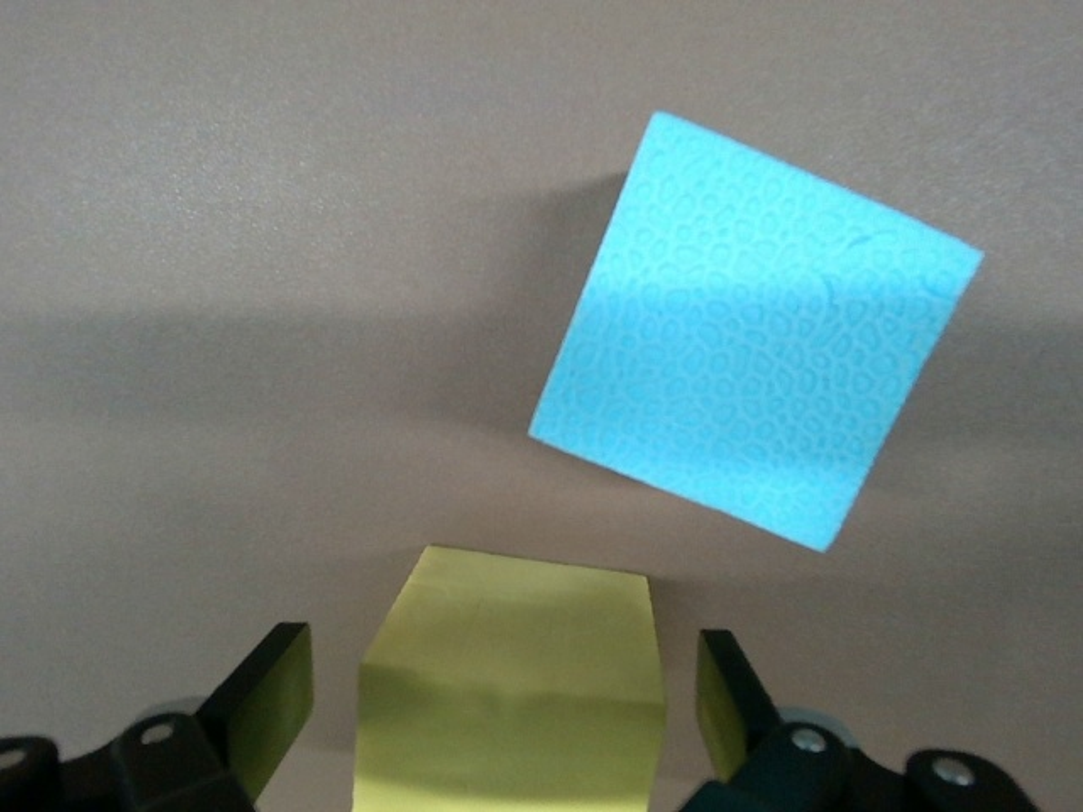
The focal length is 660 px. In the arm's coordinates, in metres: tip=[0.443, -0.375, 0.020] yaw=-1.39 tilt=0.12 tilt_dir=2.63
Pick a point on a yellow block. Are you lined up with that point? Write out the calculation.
Yellow block: at (510, 694)
Where the gripper would land: (505, 661)
Gap right in the image: about 0.007 m
Gap up in the image: about 0.015 m (measured parallel to the ground, though from here the point appears below the landing spot)
Image right, in the arm's axes = (cos(yaw), sin(yaw)) = (cos(-1.39), sin(-1.39)) = (0.180, -0.984)
Image up, in the arm's axes = (-sin(yaw), cos(yaw)) = (0.984, 0.180)
Move = gap right * image right + gap up * image up = 0.007 * (0.180, -0.984) + 0.015 * (0.984, 0.180) = (0.016, -0.004) m
Target = tip + move = (0.443, -0.375) + (0.016, -0.004) = (0.459, -0.379) m
Distance to move = sqrt(0.016^2 + (-0.004)^2) = 0.016 m
Lined up (within 0.02 m)? 0.016 < 0.02, so yes
